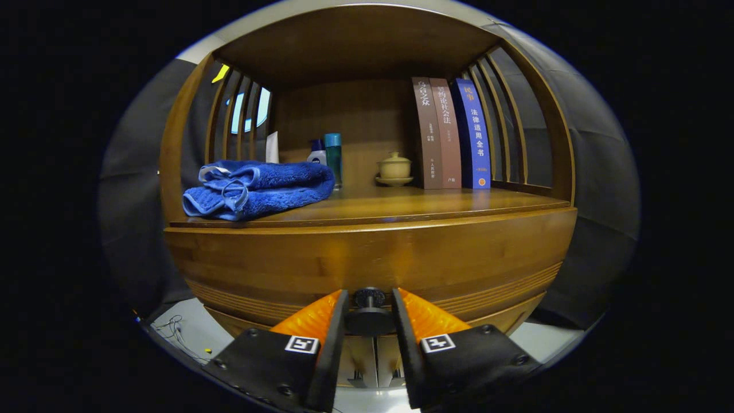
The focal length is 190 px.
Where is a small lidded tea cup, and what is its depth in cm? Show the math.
Position in the image: (394, 167)
Endpoints: (378, 169), (410, 169)
Size in pixels = 410 - 378 = 32 px
Actual size: about 6.7 cm
Distance from the camera = focal length * actual size / size in pixels = 190 * 6.7 / 32 = 39.8 cm
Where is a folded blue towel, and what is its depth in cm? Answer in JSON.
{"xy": [257, 188], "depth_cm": 16.0}
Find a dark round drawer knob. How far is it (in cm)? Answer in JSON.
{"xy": [369, 299], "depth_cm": 12.0}
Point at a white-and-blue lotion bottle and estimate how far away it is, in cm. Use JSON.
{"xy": [317, 154], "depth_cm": 40.0}
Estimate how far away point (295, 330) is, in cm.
7.6
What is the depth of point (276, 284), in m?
0.129
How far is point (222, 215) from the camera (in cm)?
14.0
